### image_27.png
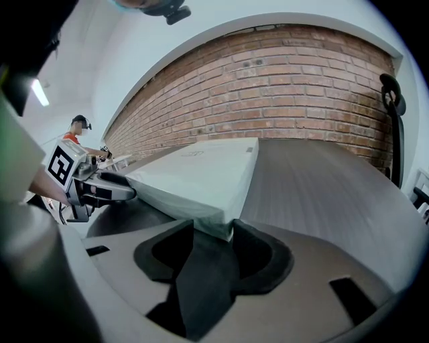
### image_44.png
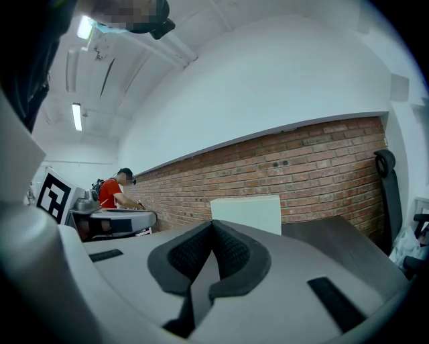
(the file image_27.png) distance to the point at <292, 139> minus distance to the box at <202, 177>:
34.4cm
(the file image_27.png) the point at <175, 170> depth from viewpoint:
14.8cm
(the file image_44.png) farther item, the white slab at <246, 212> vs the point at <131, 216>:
the white slab at <246, 212>
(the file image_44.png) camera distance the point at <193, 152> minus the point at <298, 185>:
33.0cm
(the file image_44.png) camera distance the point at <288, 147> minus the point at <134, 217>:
51.6cm
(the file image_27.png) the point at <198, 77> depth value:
53.3cm
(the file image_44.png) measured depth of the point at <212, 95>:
81.1cm
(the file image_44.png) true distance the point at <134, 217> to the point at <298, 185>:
85.3cm
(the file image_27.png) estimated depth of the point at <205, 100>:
59.2cm
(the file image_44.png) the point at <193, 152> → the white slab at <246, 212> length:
73.4cm
